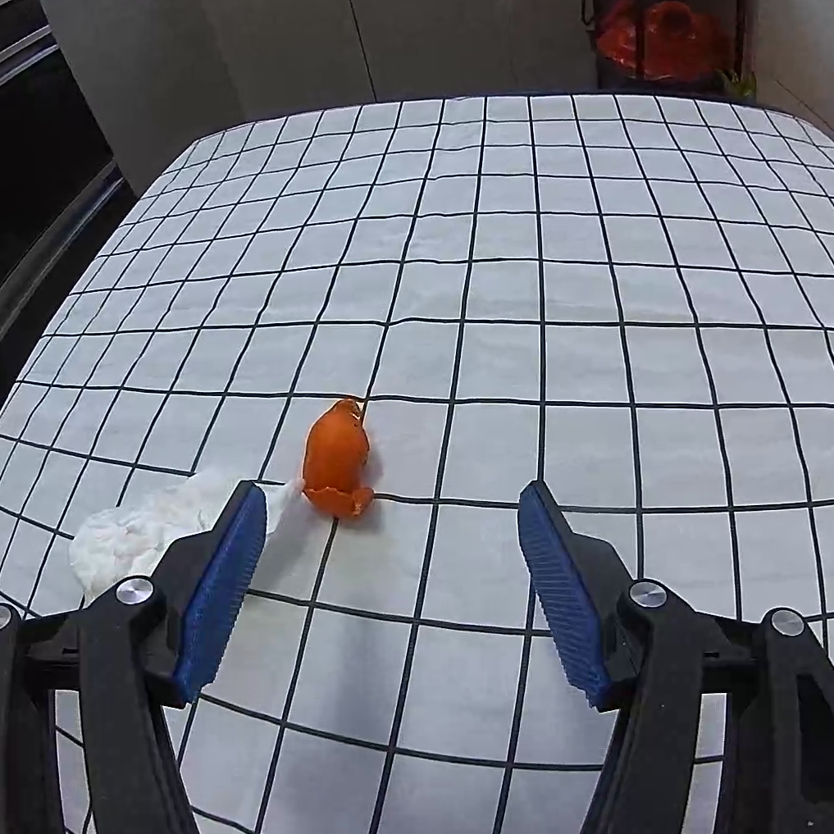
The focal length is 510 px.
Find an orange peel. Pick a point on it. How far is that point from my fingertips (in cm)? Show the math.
Where the fingertips would meet: at (395, 516), depth: about 12.9 cm
Orange peel: at (338, 458), depth: about 18.6 cm
Ahead = object depth - fingertip depth = 18.6 - 12.9 = 5.7 cm
Right of the fingertips: about -2.1 cm
Down from the fingertips: about -0.7 cm
Distance = sqrt(ahead^2 + right^2 + down^2) = sqrt(5.7^2 + (-2.1)^2 + (-0.7)^2) = 6.1 cm
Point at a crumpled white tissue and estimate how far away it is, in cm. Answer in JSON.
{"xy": [152, 531], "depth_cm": 18.1}
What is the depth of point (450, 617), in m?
0.160
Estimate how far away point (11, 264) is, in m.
0.566
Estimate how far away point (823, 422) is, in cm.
16.3
